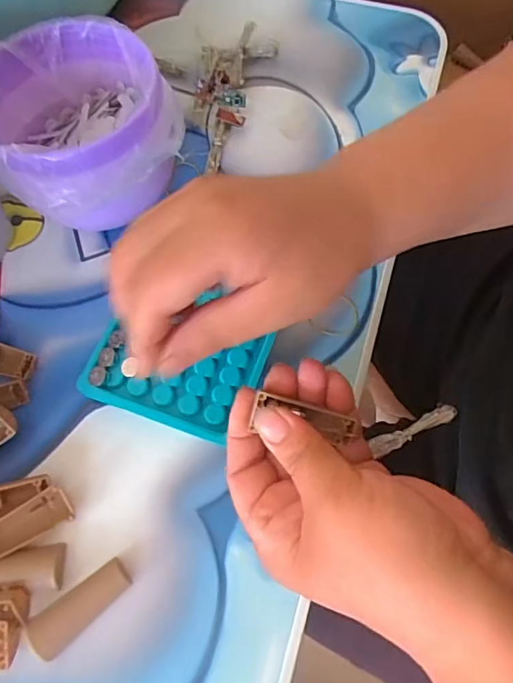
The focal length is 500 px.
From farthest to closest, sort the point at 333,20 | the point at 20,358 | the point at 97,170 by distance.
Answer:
the point at 333,20 > the point at 20,358 > the point at 97,170

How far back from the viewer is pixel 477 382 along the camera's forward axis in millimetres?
334

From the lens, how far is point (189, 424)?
27.3 centimetres

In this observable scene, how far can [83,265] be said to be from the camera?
0.33 m

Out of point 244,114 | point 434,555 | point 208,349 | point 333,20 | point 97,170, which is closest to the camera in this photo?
point 434,555

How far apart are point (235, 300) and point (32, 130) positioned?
223mm

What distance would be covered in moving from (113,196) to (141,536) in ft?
0.61

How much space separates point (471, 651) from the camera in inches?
6.83

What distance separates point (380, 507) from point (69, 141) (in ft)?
0.95

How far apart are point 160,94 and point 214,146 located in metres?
0.08

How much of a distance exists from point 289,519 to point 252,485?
26 millimetres

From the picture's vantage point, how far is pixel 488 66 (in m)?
0.26

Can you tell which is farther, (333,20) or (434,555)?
(333,20)

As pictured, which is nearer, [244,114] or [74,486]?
[74,486]

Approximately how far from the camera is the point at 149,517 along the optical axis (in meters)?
0.27

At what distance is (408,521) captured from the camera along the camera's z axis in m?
0.18

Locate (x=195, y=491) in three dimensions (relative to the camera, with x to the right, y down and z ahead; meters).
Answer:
(-0.033, 0.081, 0.275)

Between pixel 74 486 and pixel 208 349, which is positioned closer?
pixel 208 349

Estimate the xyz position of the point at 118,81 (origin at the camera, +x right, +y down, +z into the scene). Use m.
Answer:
(-0.092, -0.173, 0.319)

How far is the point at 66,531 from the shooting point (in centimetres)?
27.0

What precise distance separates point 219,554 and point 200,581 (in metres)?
0.01

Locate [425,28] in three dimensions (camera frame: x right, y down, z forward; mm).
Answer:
(142, -263, 399)

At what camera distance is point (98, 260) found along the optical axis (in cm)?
32.6
